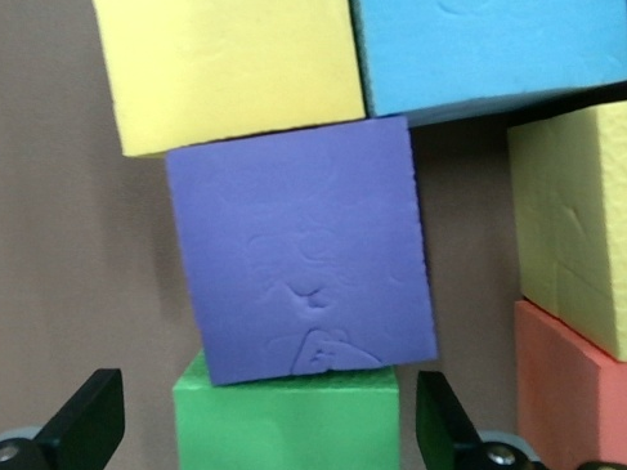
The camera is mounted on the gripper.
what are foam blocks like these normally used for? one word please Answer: building
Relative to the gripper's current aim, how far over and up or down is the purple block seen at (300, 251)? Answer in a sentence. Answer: Depth aside, aligning with the purple block seen at (300, 251) needs a move of 10 mm right and 56 mm up.
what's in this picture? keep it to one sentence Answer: a close-up of colourful foam blocks, with a purple one in the middle touching yellow, blue and green ones, more yellow and red blocks on the right, and two black gripper fingers at the bottom.
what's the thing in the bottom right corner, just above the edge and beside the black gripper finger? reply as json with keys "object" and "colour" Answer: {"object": "block", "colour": "red"}
